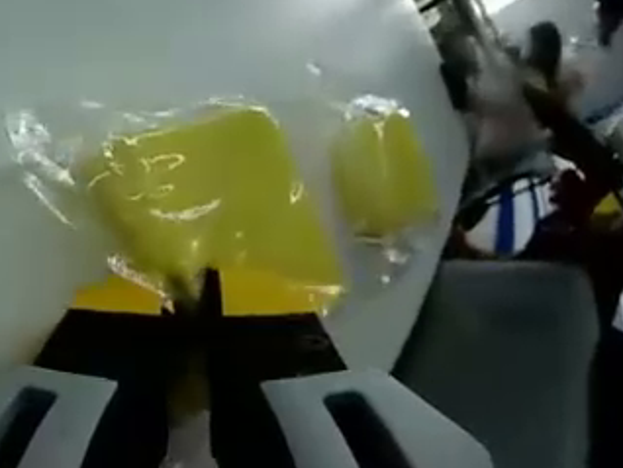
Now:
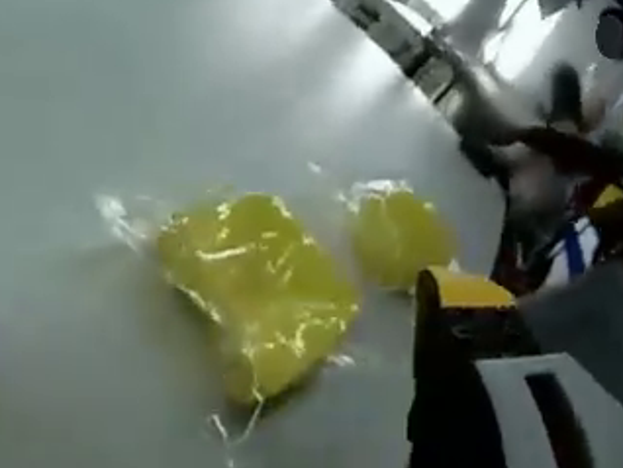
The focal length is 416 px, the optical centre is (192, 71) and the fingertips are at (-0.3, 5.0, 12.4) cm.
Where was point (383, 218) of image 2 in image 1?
[378, 147]
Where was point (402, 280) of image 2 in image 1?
[384, 231]
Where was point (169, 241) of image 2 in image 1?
[104, 178]
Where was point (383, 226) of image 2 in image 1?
[377, 157]
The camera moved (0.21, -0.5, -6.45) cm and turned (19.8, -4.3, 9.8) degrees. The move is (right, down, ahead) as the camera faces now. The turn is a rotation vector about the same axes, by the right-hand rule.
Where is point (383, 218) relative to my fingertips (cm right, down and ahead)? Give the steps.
In image 1: (378, 147)
Lens distortion: too large to triangulate
Depth ≈ 25.5 cm
Right of the camera ≈ 13.3 cm
Down from the camera ≈ 10.3 cm
Offset = (right, down, depth) - fingertips = (13.3, 10.3, 25.5) - (-0.3, 5.0, 12.4) = (13.6, 5.3, 13.1) cm
Would closing now pinch that exact spot? no
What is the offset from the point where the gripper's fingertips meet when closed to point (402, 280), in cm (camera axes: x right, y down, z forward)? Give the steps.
In image 1: (384, 231)
Lens distortion: too large to triangulate
Depth ≈ 24.5 cm
Right of the camera ≈ 15.3 cm
Down from the camera ≈ 15.2 cm
Offset = (right, down, depth) - fingertips = (15.3, 15.2, 24.5) - (-0.3, 5.0, 12.4) = (15.6, 10.2, 12.1) cm
Would closing now pinch that exact spot? no
